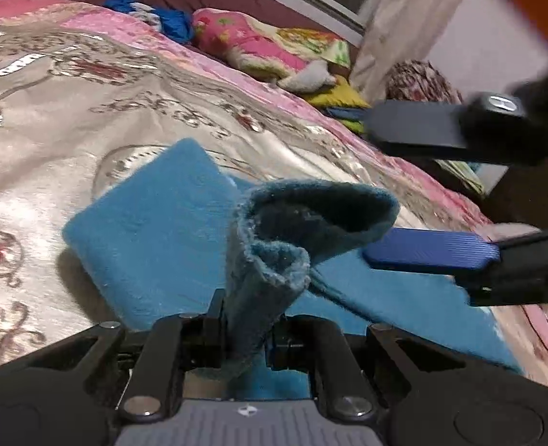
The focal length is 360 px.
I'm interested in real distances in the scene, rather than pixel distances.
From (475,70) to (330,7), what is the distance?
98.2cm

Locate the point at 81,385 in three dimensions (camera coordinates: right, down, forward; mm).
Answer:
(-38, 33, 60)

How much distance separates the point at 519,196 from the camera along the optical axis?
1.331 metres

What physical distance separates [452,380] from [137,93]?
47.9 centimetres

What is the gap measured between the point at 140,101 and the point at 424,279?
1.451ft

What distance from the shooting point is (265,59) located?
4.829ft

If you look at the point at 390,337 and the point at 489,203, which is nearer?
the point at 390,337

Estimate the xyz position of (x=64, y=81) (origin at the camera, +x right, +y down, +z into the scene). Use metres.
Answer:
(-0.273, -0.188, 0.392)

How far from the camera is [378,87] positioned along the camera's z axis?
199.1 cm

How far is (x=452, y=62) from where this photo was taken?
1.995 meters

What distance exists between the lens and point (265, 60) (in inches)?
57.89

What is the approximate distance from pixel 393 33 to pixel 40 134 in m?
2.081

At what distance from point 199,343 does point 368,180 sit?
655 mm

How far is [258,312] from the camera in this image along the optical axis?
9.4 centimetres

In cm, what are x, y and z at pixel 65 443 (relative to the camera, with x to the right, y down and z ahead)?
(-3.3, 3.6, 4.3)

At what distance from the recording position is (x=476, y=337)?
0.410m

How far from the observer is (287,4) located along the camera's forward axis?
6.070 feet

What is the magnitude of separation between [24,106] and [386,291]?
43.4cm

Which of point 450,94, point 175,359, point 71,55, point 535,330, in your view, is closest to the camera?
point 175,359

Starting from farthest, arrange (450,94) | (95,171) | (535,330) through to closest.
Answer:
(450,94), (535,330), (95,171)

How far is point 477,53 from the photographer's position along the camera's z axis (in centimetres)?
183.3

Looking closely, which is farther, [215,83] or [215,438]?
[215,83]

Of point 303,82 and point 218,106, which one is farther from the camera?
point 303,82
